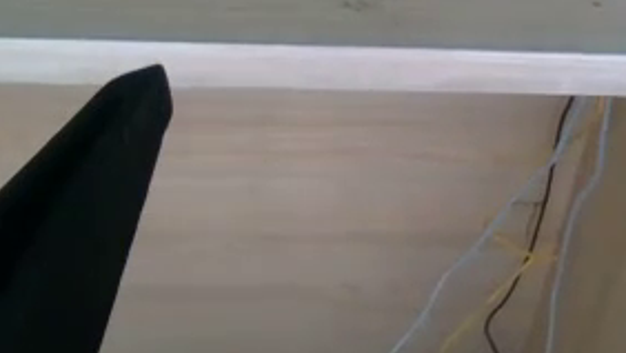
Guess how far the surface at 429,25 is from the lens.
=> 0.264 m
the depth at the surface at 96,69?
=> 0.266 m
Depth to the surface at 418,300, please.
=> 1.050 m
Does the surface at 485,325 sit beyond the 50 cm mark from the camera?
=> yep
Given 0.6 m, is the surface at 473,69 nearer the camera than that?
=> yep
